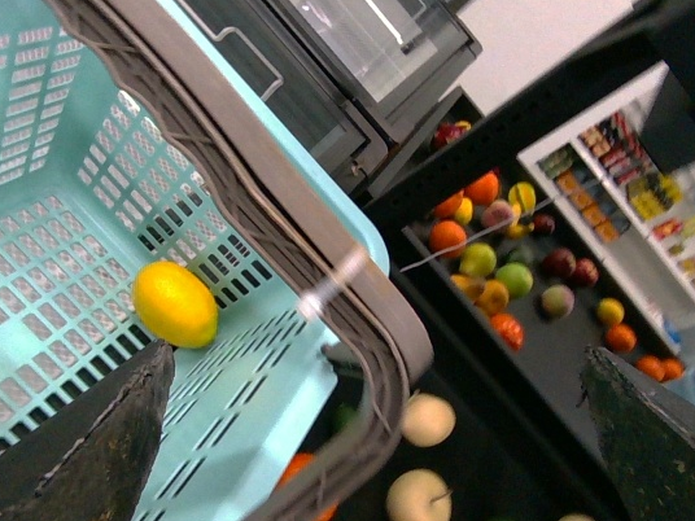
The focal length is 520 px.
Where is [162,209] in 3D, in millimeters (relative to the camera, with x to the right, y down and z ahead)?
(-152, -42, 419)

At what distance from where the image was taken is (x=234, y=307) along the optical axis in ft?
1.451

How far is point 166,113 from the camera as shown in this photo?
0.498 feet

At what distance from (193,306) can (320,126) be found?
0.499m

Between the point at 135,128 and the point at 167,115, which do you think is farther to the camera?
the point at 135,128

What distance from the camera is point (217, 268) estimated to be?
431 mm

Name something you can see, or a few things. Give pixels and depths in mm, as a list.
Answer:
- lemon (175, 303): 409 mm
- basket (34, 156): 400 mm

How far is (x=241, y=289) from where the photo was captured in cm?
43.2

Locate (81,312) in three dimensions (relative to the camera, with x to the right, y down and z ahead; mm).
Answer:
(-214, 42, 406)

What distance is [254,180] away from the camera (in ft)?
0.524

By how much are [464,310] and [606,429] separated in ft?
2.956

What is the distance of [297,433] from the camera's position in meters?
0.244

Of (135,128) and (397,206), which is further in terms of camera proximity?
(397,206)

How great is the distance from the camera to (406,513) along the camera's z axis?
27.25 inches

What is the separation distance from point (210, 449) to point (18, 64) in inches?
10.16

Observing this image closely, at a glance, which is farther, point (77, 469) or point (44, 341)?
point (44, 341)

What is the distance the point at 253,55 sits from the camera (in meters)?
0.848

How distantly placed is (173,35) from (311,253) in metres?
0.081
